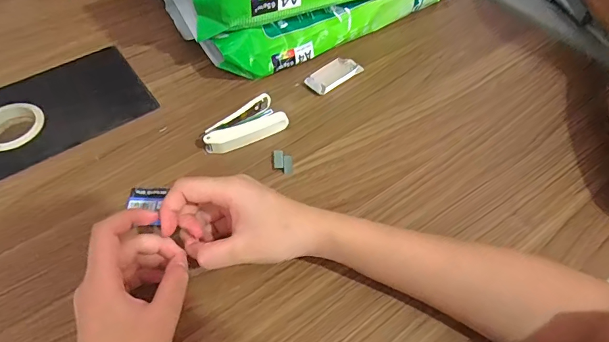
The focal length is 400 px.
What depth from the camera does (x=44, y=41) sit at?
0.54 m

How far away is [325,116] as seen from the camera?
46.3 cm

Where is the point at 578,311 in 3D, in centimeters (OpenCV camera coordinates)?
(18.6, 9.5, 27.2)

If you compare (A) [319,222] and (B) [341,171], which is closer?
(A) [319,222]

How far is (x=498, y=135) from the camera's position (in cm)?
44.9

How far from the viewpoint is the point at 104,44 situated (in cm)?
53.7

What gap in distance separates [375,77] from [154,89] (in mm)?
272

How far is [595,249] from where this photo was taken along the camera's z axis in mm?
363

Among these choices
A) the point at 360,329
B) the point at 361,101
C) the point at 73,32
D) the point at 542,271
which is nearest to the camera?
the point at 542,271

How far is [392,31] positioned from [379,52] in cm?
5.7

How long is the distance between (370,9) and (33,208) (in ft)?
1.47

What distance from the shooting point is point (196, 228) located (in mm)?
326

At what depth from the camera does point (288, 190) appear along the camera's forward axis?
40.4cm

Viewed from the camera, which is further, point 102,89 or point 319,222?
point 102,89

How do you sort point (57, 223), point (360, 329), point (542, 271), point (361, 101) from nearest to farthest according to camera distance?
1. point (542, 271)
2. point (360, 329)
3. point (57, 223)
4. point (361, 101)

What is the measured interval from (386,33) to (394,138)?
0.639 ft

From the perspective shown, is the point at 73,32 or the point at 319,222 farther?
the point at 73,32

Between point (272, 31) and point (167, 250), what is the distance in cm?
28.7

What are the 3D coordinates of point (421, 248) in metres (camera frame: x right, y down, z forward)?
(0.087, 0.057, 0.296)

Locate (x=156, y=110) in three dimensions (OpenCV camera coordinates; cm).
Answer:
(-17.1, -7.0, 46.4)

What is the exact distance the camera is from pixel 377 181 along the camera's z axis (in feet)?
1.35

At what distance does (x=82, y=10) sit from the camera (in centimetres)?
56.9

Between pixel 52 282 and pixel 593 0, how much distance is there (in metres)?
0.68
